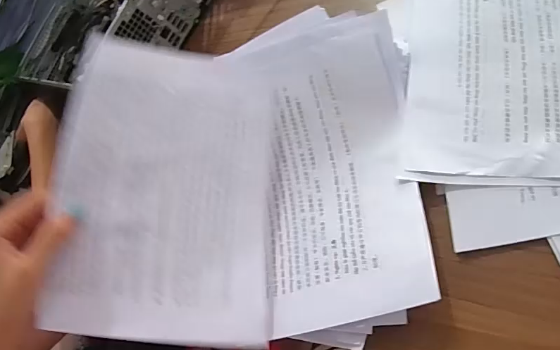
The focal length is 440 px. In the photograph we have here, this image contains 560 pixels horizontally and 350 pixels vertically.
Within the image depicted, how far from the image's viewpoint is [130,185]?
281mm

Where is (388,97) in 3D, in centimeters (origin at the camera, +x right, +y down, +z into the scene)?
(7.8, -5.8, 30.9)

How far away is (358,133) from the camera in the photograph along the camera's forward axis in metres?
0.310

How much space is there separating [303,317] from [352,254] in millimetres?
52

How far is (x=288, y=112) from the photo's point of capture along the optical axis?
0.334 meters

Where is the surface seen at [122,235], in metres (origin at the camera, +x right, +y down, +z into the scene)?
(-0.103, 0.037, 0.268)

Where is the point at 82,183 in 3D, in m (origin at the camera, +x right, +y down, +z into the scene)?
(-0.132, 0.002, 0.269)

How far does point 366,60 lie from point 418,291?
0.173 meters

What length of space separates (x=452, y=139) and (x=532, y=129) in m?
0.055

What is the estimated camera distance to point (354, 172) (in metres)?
0.303

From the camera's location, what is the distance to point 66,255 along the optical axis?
24.5 centimetres

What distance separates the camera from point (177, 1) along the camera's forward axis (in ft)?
1.627

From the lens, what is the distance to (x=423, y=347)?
0.793 feet

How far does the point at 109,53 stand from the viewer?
310mm

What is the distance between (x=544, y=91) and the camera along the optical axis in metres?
0.250
